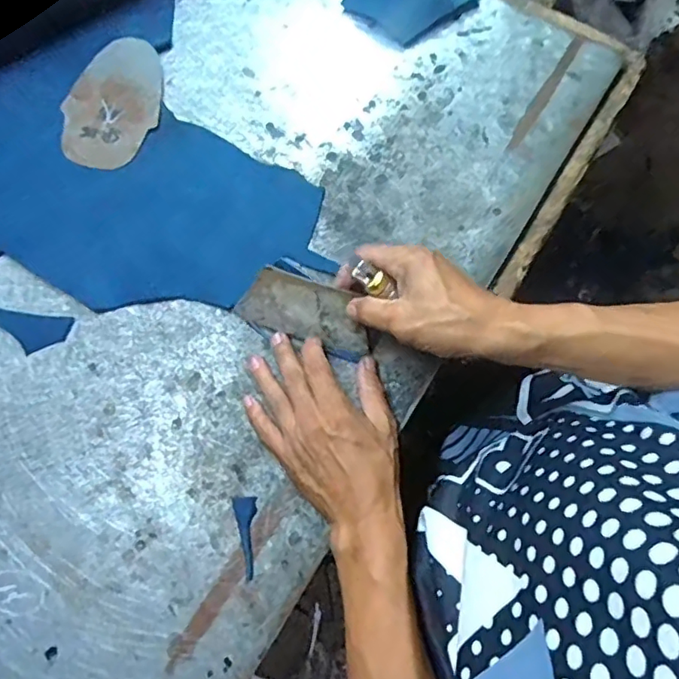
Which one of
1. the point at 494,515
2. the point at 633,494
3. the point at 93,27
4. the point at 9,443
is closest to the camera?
the point at 633,494

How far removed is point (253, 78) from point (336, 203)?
6.18 inches

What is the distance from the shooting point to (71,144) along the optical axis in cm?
53.3

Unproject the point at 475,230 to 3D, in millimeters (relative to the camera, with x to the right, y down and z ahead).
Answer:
(122, -98, 514)

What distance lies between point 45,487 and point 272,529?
186 millimetres

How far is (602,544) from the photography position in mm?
257

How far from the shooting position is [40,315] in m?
0.49

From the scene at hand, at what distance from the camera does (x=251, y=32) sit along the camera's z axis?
569mm

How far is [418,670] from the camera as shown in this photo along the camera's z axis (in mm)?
358

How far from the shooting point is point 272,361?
492mm

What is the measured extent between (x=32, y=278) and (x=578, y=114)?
51.3 cm

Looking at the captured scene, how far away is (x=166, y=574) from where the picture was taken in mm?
445

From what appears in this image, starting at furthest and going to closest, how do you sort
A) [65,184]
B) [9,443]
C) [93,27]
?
[93,27] > [65,184] > [9,443]

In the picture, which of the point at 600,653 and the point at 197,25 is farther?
the point at 197,25

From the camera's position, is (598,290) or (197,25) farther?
(598,290)

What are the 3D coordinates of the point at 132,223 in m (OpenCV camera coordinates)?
(-0.187, -0.105, 0.515)

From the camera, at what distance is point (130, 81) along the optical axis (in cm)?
54.4

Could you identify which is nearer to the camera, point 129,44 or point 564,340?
point 564,340

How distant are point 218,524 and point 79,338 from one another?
198mm

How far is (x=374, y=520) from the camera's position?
409 mm

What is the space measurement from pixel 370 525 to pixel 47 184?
422mm

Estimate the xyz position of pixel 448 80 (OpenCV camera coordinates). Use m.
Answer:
(0.105, -0.250, 0.551)

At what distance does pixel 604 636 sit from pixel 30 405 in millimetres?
445
